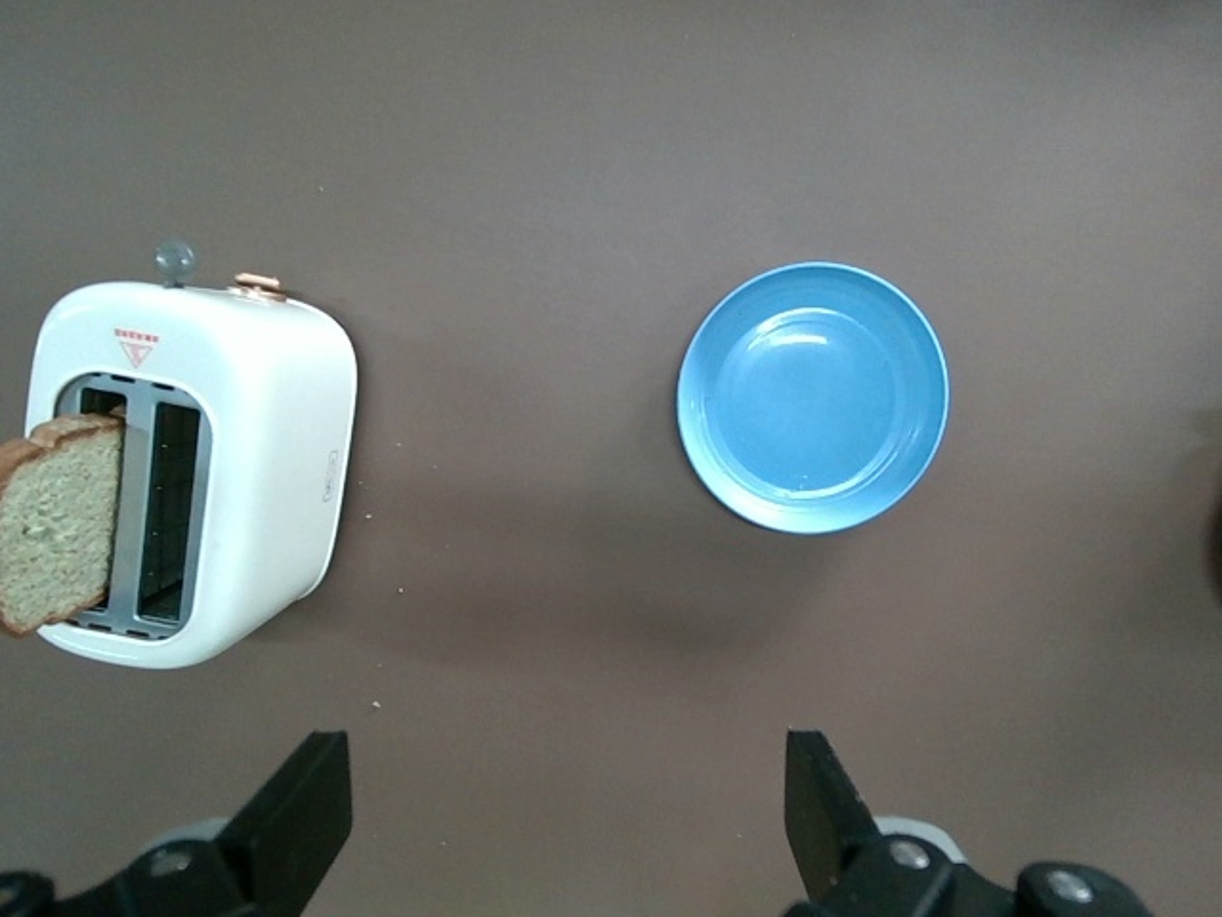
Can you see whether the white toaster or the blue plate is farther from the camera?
the blue plate

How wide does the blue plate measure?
8 inches

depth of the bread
15 inches

